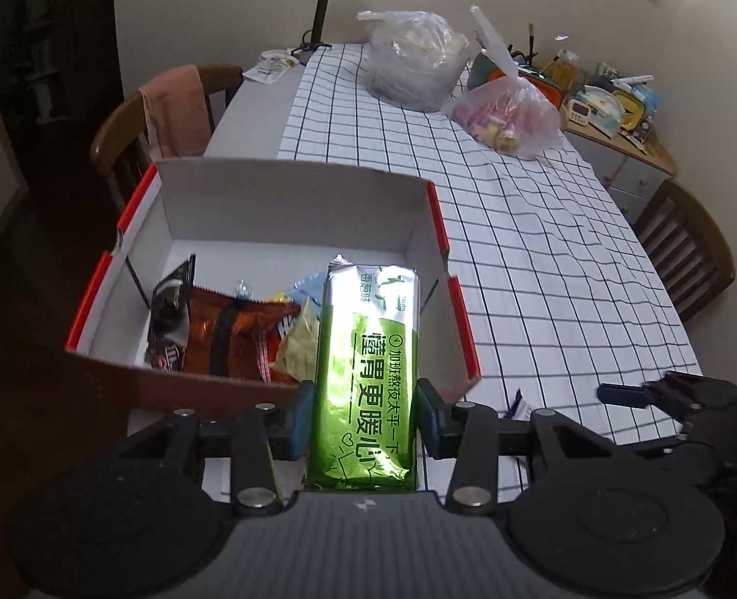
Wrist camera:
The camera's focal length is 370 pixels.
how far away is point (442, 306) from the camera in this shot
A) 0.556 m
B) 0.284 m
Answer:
B) 0.284 m
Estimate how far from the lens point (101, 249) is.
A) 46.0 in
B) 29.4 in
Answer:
A) 46.0 in
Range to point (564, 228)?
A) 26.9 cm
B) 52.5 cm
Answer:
B) 52.5 cm
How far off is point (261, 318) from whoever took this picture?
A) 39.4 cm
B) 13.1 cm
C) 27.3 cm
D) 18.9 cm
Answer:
C) 27.3 cm
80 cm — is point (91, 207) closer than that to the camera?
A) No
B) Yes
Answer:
A) No
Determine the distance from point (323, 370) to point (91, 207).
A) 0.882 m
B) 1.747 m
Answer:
B) 1.747 m
